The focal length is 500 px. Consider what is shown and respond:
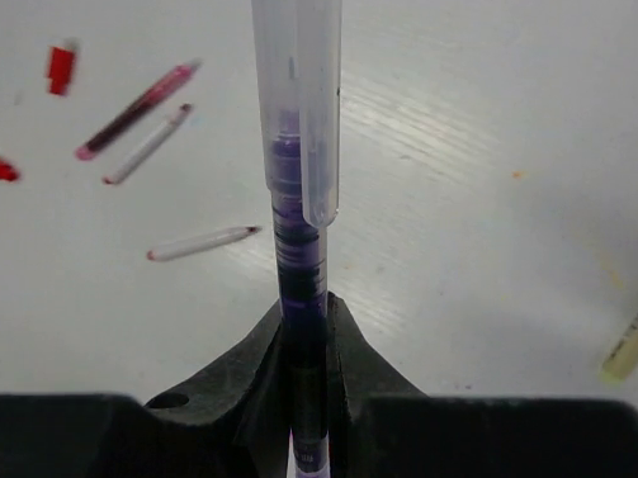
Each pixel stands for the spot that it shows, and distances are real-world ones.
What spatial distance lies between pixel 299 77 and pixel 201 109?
0.276 m

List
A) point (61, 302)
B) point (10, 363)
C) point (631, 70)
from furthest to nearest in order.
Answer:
point (10, 363) → point (61, 302) → point (631, 70)

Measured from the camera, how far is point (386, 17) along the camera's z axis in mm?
283

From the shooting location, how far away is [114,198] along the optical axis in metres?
0.370

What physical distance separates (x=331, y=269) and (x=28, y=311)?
0.910 feet

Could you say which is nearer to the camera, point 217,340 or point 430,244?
point 430,244

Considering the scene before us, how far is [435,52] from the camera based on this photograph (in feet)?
0.896

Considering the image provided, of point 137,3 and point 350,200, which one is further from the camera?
point 137,3

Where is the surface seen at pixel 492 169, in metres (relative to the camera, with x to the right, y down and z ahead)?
(0.093, -0.037, 0.265)

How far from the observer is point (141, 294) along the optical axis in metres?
0.367

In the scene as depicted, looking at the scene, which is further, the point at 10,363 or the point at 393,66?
the point at 10,363

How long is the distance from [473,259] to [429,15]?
13.6 centimetres

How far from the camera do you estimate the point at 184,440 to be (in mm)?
44

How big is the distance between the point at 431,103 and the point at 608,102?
8.7cm

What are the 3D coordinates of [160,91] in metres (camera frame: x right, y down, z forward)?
(-0.108, -0.100, 0.342)

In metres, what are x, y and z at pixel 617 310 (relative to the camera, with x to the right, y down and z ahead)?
(0.150, 0.036, 0.246)

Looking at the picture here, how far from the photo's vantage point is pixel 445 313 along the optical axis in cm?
28.0

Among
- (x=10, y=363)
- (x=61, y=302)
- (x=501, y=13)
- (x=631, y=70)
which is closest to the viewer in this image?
(x=631, y=70)

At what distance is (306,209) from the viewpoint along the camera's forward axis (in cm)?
9.0

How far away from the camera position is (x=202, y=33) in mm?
331

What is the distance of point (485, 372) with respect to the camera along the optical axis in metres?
0.274

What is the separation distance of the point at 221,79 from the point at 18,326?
0.916ft

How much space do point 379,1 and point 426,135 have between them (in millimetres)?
81
